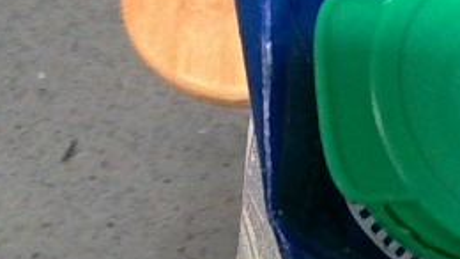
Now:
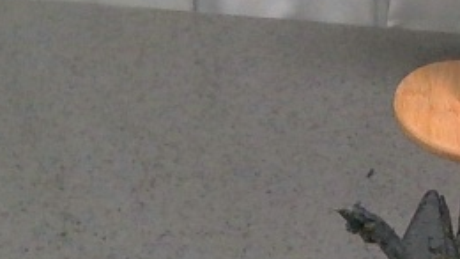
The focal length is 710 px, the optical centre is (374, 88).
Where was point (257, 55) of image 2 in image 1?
out of view
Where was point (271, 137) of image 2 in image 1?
out of view
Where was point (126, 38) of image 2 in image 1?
out of view
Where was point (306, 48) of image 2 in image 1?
out of view
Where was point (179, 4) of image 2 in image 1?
out of view
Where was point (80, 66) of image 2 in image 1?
out of view
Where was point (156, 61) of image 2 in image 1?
out of view
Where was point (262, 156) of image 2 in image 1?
out of view
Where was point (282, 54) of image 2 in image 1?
out of view
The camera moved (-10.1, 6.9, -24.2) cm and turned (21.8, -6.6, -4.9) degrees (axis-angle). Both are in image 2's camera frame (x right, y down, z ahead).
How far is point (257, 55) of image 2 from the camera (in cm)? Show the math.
Match in image 1: out of view, so can't triangulate
Depth ≈ 65.6 cm
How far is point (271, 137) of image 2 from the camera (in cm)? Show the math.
Match in image 1: out of view, so can't triangulate
Depth ≈ 56.0 cm
